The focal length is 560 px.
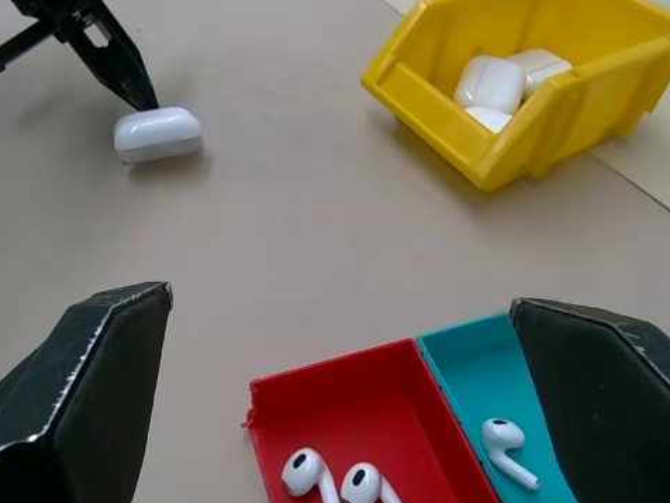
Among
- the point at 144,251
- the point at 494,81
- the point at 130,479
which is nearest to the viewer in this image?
the point at 130,479

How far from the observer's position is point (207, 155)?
13.91 inches

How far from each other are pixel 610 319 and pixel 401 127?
0.315 m

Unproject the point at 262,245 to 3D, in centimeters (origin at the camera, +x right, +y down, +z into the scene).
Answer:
(-4.0, -0.3, 30.2)

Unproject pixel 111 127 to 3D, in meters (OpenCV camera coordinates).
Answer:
(-0.150, -0.084, 0.369)

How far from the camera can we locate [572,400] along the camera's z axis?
8.3 centimetres

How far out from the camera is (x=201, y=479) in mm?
213

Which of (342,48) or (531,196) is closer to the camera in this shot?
(531,196)

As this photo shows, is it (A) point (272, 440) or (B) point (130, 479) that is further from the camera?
(A) point (272, 440)

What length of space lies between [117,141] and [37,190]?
56mm

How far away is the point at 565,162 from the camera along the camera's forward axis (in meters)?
0.364

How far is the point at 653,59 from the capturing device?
330 mm

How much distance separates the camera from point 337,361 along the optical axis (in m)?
0.219

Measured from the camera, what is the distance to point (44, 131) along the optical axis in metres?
0.363

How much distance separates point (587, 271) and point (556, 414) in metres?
0.233

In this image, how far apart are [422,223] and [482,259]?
0.039 m

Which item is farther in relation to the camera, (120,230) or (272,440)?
(120,230)

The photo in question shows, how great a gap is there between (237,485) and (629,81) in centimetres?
31.1

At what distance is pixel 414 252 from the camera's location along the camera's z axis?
30.3 cm

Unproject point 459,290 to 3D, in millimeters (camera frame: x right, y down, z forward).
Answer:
(63, 20, 286)

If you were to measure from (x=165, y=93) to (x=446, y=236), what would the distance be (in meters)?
0.227

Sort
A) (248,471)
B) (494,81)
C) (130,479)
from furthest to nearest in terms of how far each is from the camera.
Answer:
(494,81) → (248,471) → (130,479)

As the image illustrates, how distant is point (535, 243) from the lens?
0.312 m
